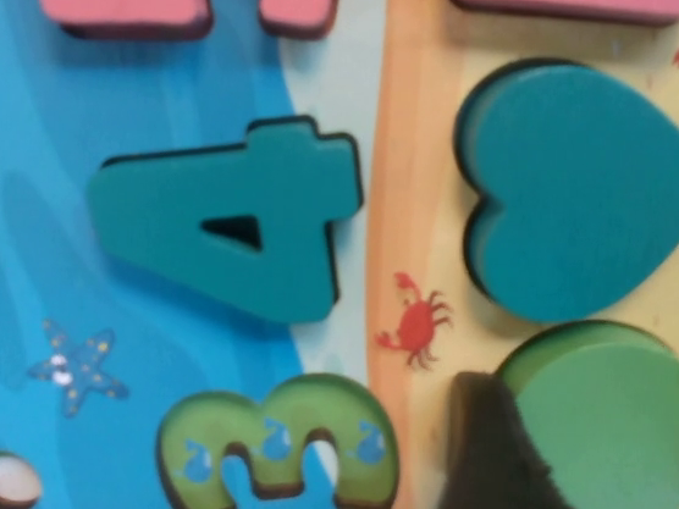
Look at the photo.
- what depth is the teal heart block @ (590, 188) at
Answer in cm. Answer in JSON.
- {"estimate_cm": 10.2}
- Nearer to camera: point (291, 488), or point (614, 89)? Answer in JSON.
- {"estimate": "point (614, 89)"}
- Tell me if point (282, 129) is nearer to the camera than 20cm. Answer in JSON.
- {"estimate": true}
